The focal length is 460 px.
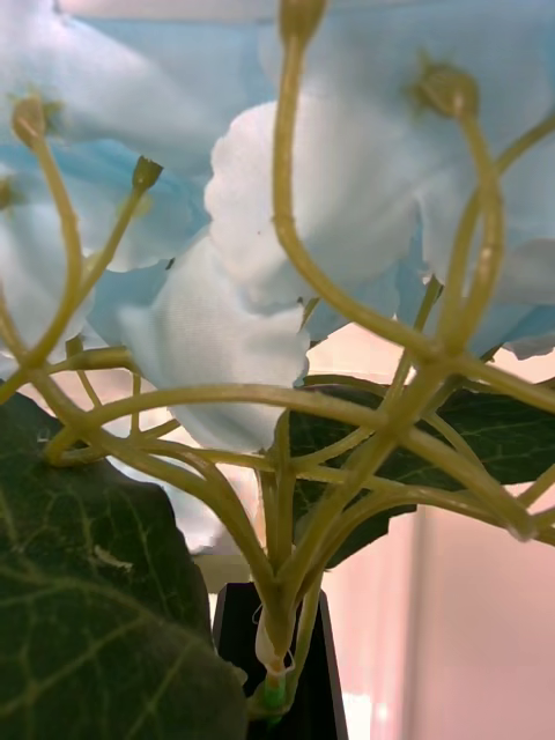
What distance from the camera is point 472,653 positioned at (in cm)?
30.7

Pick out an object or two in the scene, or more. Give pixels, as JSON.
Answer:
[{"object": "blue flower", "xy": [279, 232]}]

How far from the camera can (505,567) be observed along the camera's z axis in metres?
0.309

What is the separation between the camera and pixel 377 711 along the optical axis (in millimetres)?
315

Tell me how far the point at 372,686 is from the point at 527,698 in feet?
0.327

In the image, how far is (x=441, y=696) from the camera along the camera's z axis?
1.010ft

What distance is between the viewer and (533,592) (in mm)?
302

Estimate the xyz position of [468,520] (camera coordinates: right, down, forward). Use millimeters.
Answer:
(137, 106, 318)

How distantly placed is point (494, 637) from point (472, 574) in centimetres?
4.2

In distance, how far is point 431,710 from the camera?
308 millimetres

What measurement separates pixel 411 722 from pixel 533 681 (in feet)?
0.284

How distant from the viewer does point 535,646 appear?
0.297 m

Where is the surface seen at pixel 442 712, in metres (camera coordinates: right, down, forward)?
(0.114, 0.235, 0.306)

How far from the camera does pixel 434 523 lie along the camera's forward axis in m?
0.326
